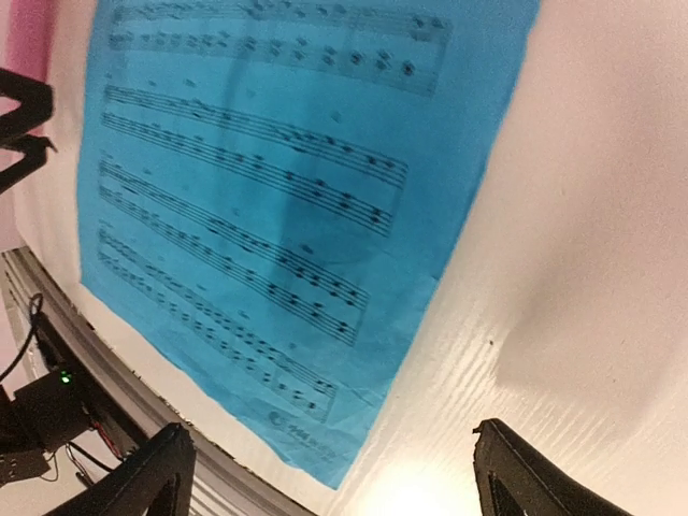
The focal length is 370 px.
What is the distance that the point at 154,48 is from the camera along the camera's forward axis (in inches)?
5.10

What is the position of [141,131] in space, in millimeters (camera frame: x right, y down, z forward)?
(-90, -58, 147)

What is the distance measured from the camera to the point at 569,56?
6.9 centimetres

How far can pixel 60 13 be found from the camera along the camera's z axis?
16.6cm

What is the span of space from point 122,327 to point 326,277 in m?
0.168

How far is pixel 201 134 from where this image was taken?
0.129 m

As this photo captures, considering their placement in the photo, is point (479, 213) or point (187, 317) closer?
point (479, 213)

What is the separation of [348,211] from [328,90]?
3.7 centimetres

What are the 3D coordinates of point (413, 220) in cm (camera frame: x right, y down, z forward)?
(2.1, -1.0, 10.0)

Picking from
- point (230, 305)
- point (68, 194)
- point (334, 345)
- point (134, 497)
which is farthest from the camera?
point (68, 194)

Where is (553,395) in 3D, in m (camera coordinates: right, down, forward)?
(0.066, 0.042, 0.095)

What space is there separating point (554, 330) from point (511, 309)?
15 mm

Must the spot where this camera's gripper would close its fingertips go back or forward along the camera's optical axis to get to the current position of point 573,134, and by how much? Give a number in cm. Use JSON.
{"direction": "back", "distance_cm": 1.8}

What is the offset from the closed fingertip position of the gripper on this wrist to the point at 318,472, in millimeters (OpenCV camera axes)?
(-8, 48, 60)

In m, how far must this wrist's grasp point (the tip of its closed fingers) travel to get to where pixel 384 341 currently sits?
0.038

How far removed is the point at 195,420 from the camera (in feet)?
0.654

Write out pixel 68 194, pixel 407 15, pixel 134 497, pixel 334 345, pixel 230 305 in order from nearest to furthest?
pixel 134 497
pixel 407 15
pixel 334 345
pixel 230 305
pixel 68 194

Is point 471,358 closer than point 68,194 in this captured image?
Yes

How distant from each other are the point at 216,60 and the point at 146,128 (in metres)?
0.052

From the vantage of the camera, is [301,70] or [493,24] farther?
[301,70]

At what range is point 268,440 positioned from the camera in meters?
0.162

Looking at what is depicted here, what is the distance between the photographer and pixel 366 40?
9.1 centimetres

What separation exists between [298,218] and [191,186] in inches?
2.06

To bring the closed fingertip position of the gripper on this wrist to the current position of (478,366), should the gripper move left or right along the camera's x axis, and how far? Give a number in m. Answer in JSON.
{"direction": "right", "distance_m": 0.044}

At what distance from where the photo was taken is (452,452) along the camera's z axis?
0.119 meters

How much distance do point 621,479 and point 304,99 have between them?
171 mm

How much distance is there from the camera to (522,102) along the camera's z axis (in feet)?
0.258
